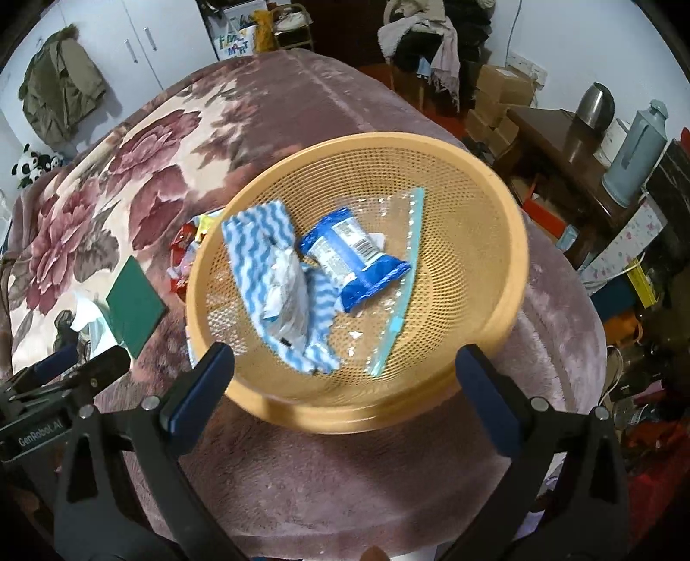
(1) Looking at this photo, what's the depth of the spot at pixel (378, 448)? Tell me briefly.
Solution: Approximately 18.4 cm.
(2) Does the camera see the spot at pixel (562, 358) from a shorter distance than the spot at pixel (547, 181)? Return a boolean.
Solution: true
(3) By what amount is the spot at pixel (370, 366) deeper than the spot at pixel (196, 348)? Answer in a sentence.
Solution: The spot at pixel (370, 366) sits 5.5 cm further back.
